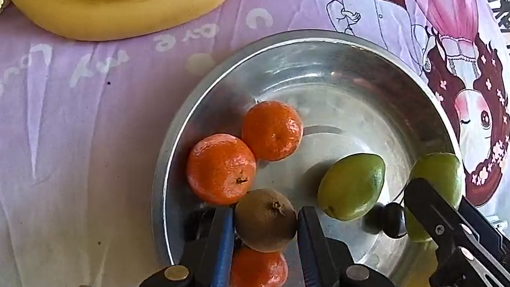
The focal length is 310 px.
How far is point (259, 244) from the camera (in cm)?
12.0
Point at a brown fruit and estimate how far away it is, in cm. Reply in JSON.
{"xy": [265, 214], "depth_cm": 11.8}
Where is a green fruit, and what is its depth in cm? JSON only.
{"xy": [351, 187], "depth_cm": 18.0}
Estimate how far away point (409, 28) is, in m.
0.263
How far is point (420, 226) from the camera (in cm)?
14.9
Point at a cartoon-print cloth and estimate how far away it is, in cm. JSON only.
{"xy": [12, 146], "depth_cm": 15.0}
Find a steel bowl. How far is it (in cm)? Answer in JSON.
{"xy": [357, 98], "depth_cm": 22.7}
